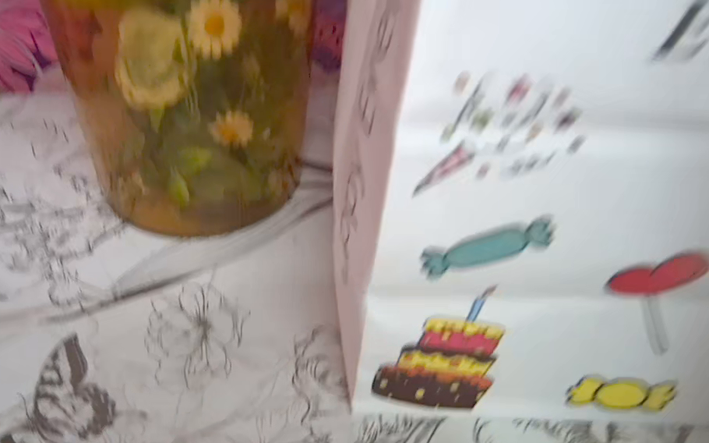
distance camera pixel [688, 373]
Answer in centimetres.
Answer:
Around 23.4 cm
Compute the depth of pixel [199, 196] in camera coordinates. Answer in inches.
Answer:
Around 11.8 in
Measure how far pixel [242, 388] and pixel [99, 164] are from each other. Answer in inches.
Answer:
Around 6.5 in
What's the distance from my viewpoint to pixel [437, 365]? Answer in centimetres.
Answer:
Around 22.3 cm
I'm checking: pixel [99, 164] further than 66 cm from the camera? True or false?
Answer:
False
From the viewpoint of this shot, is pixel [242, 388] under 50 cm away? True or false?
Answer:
True
